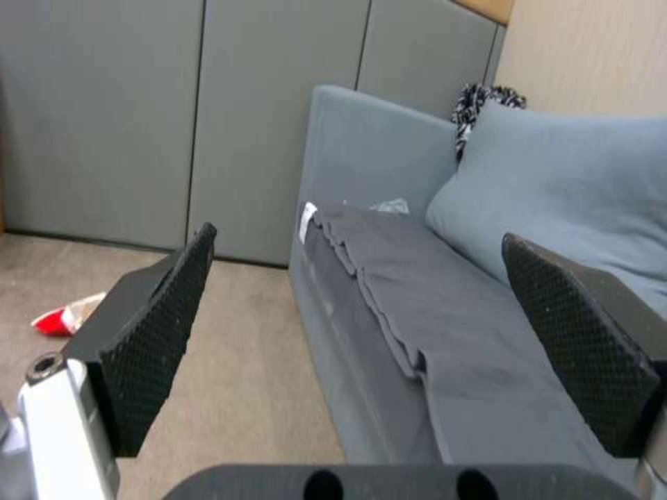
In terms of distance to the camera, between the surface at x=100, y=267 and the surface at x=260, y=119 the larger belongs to the surface at x=260, y=119.
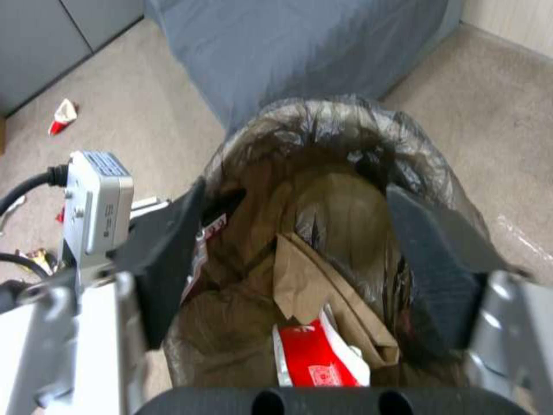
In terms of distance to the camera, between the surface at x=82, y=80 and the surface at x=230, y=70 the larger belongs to the surface at x=82, y=80.
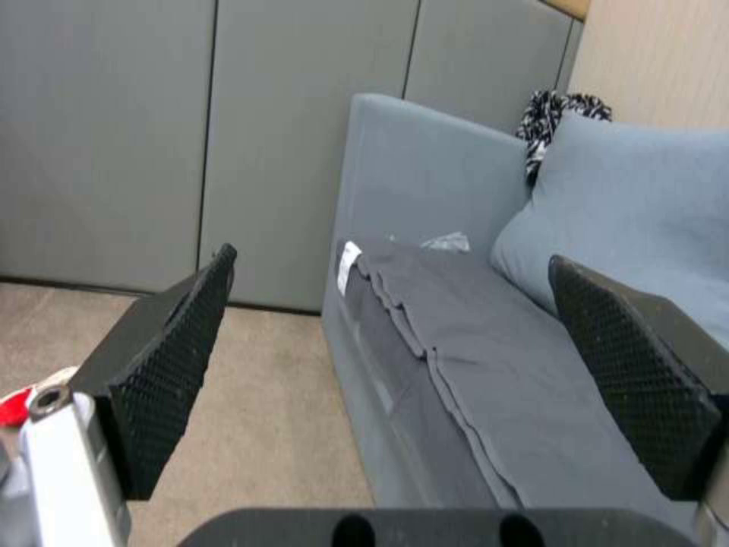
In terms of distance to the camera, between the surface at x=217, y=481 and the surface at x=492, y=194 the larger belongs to the surface at x=492, y=194.
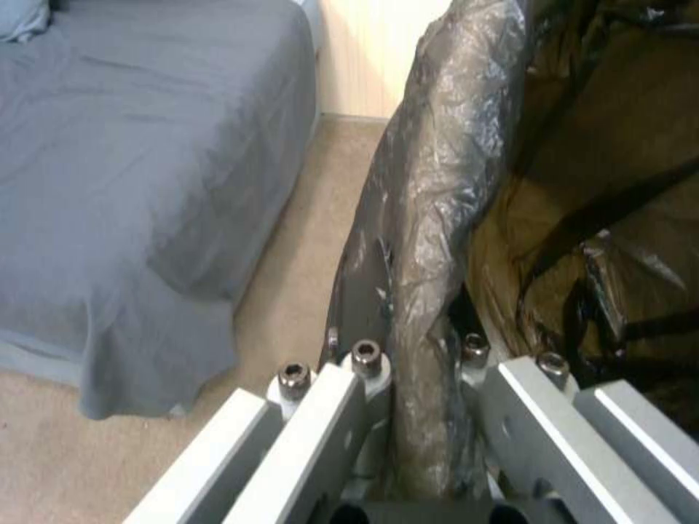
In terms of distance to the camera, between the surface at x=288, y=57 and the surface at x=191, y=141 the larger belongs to the surface at x=288, y=57.
